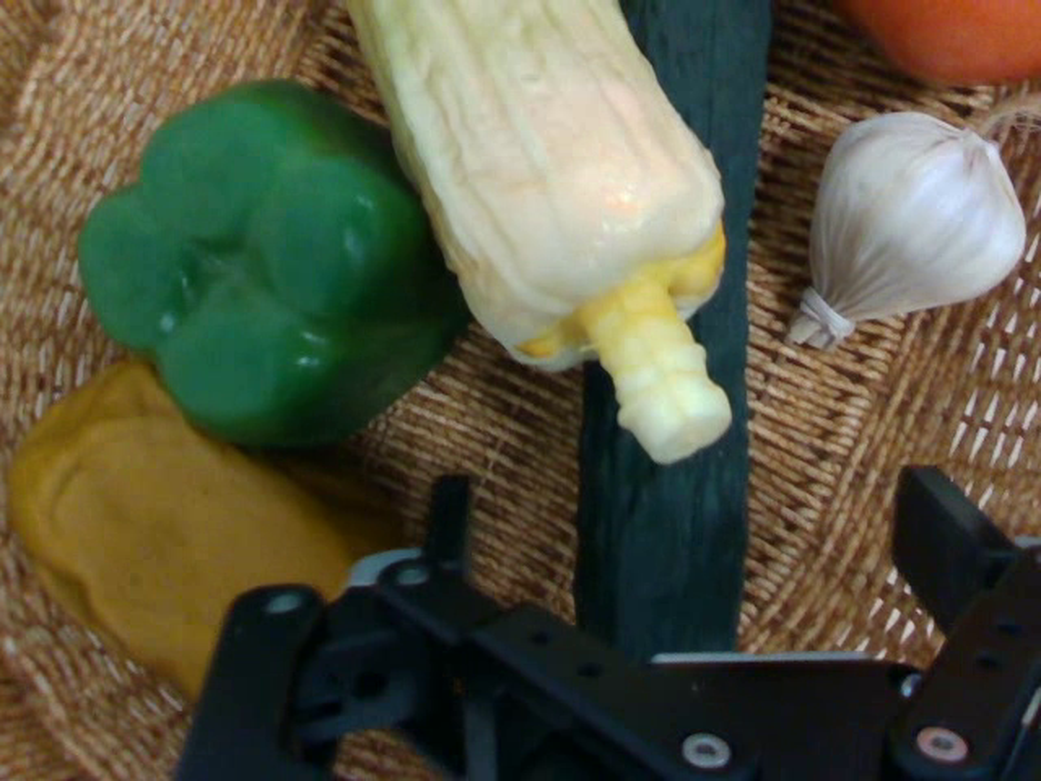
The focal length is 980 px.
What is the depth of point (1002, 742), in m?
0.095
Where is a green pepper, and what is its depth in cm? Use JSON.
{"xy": [269, 261], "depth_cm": 18.6}
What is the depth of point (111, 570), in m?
0.202
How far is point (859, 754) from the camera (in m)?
0.102
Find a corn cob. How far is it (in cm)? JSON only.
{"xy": [553, 179], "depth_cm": 16.5}
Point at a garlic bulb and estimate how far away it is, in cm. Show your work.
Location: (911, 212)
Edges: (900, 316), (942, 120)
Apparent size = sqrt((942 - 900)**2 + (316 - 120)**2) = 200 px
True size ~ 4.5 cm
Depth = focal length * true size / apparent size = 980 * 4.5 / 200 = 22.1 cm
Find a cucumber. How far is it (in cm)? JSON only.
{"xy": [677, 537], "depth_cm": 19.0}
